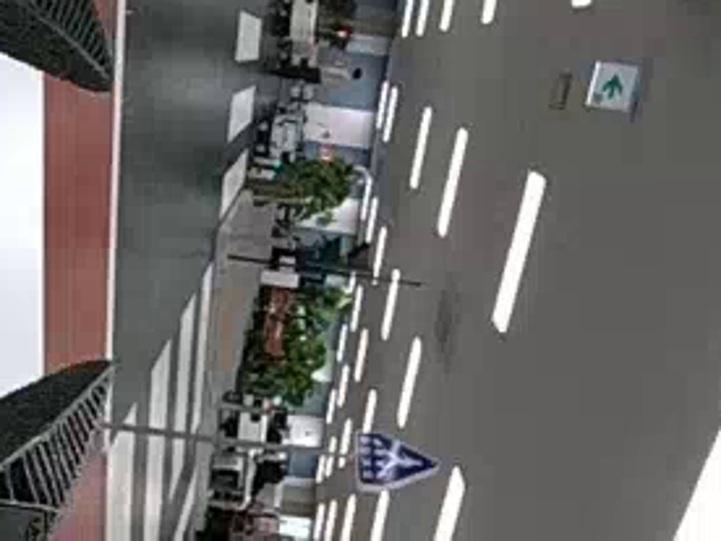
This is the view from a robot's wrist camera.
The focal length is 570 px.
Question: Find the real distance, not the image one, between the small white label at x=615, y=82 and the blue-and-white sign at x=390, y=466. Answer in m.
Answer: 2.49

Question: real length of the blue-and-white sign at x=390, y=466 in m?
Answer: 0.48

